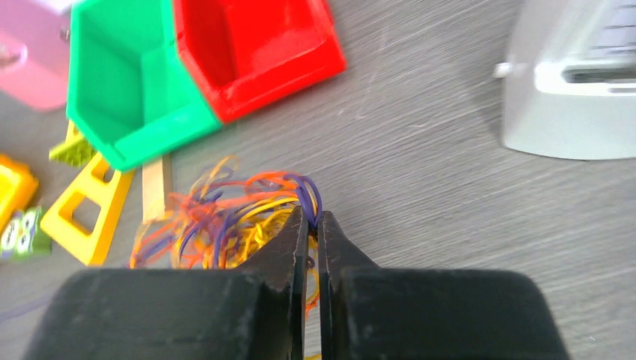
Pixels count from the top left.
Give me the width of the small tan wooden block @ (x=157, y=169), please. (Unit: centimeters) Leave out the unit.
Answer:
2.9
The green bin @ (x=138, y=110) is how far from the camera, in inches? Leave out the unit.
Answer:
14.1
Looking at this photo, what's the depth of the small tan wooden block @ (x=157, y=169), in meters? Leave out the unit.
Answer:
0.319
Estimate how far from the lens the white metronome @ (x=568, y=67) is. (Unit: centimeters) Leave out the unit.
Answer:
16.8
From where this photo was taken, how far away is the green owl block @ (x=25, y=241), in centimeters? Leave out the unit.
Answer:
34.3
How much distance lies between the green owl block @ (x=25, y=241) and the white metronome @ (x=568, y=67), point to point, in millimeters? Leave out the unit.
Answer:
494
